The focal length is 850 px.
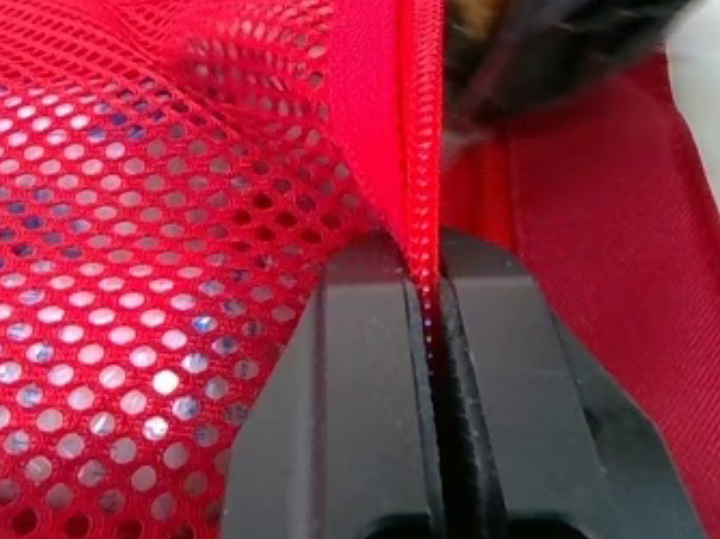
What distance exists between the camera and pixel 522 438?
64 mm

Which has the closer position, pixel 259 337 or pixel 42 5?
pixel 259 337

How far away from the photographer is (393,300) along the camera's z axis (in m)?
0.074

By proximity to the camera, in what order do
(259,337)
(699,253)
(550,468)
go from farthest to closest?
(699,253), (259,337), (550,468)

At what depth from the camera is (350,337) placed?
0.231 feet

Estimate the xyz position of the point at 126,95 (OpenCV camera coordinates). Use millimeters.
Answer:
(-38, -28, 134)

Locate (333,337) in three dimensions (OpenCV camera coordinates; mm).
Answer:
(-2, 5, 71)

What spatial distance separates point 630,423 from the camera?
66 mm

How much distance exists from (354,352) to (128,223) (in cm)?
5.6

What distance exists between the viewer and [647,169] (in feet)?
0.484

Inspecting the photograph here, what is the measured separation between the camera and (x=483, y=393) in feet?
0.216

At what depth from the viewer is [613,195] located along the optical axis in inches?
5.69

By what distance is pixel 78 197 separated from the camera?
0.118 m

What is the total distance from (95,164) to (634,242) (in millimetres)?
85

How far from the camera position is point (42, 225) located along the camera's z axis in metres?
0.115

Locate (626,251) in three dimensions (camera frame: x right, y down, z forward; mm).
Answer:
(43, -3, 138)

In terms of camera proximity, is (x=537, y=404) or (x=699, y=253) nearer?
(x=537, y=404)

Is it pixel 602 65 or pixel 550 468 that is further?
pixel 602 65

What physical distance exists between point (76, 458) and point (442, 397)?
4.5 cm

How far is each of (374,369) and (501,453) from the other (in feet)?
0.038

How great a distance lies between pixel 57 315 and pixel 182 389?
0.019 m

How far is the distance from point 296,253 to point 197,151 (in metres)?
0.025

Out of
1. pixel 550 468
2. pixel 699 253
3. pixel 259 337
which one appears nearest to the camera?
pixel 550 468
